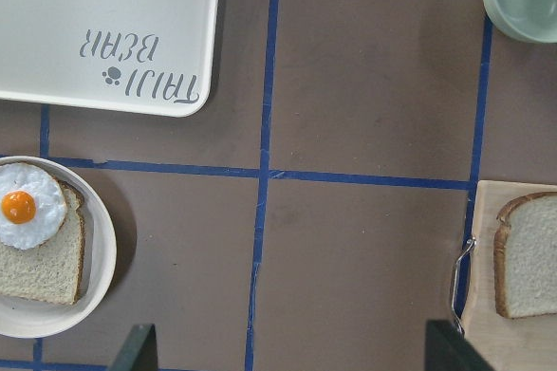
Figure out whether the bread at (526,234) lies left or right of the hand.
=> right
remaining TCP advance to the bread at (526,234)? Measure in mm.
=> 314
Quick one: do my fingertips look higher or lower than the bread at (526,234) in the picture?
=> lower
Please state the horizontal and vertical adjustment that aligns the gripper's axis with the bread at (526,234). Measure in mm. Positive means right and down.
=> 280, 44
